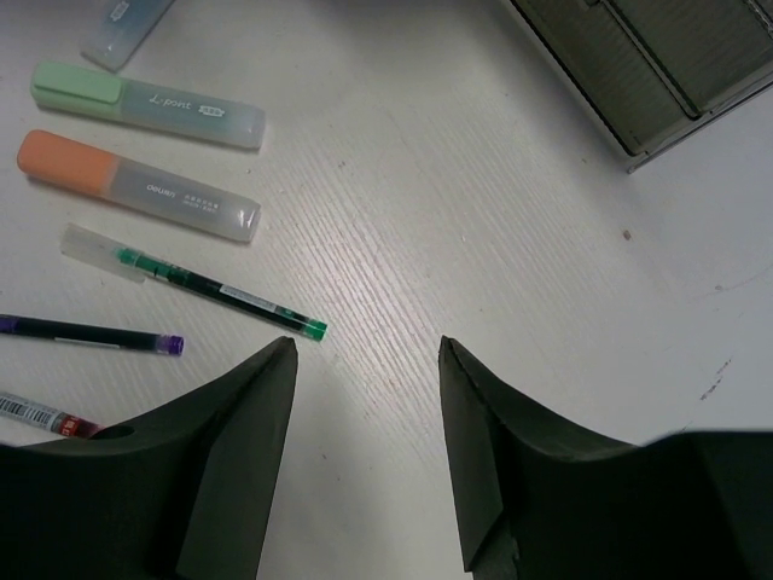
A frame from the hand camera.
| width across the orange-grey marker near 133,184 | 1.0 inches |
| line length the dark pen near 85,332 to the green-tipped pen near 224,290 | 2.7 inches |
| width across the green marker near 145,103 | 0.9 inches |
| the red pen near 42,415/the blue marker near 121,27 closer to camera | The red pen |
